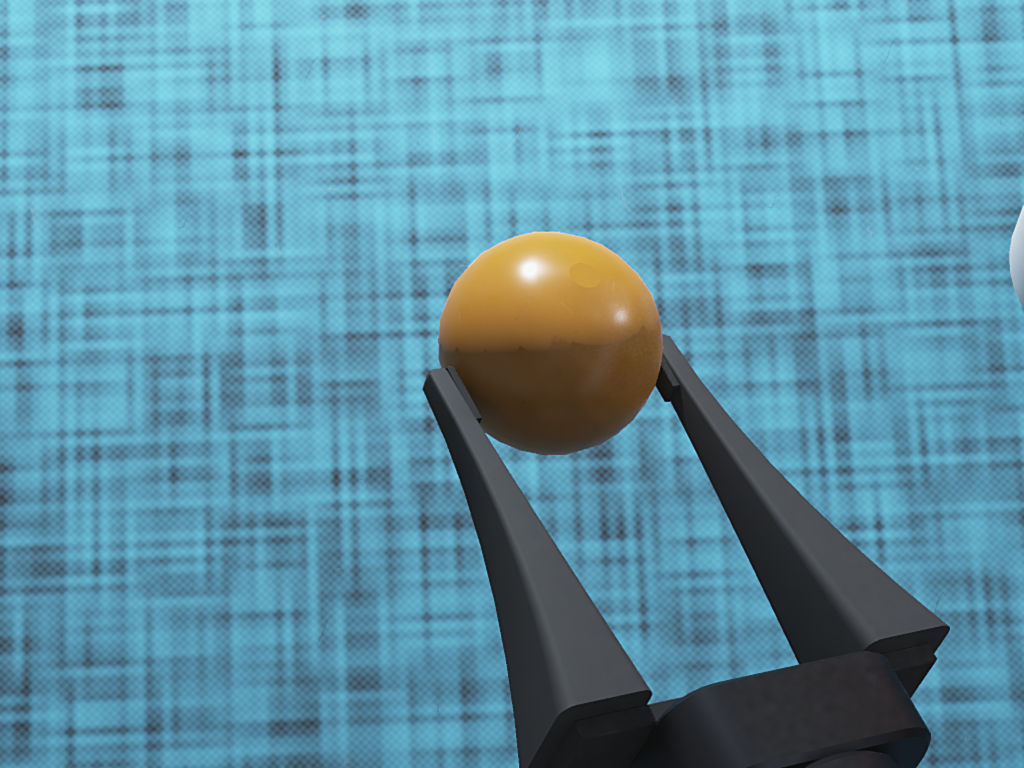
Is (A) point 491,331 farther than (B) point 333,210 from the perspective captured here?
No

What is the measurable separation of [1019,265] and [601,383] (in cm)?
23.7

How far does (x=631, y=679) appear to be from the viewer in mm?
908

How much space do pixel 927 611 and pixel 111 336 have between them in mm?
328

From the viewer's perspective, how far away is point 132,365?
1.164 meters

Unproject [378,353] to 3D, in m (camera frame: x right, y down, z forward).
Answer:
(-0.043, -0.010, 1.167)

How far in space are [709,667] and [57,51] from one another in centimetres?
30.1

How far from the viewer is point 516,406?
969mm

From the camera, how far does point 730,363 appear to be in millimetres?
1167

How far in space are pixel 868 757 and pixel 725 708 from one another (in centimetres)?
3.8

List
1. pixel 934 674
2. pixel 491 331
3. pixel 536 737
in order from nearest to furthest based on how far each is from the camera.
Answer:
pixel 536 737 → pixel 491 331 → pixel 934 674

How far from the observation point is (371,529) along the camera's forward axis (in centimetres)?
114.6

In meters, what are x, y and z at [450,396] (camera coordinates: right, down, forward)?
(-0.017, 0.003, 0.969)

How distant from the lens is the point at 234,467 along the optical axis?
115.3 cm

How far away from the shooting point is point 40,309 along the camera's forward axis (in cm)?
117.1

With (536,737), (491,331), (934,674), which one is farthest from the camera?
(934,674)

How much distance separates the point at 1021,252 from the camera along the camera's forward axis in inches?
45.30

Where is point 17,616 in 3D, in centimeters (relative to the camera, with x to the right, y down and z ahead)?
(-15.6, 7.3, 113.5)

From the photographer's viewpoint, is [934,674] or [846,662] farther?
[934,674]

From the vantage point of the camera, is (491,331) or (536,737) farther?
(491,331)

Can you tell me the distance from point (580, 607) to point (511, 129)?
0.306 meters

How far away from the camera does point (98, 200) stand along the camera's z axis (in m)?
1.184

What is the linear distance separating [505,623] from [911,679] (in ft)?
0.364
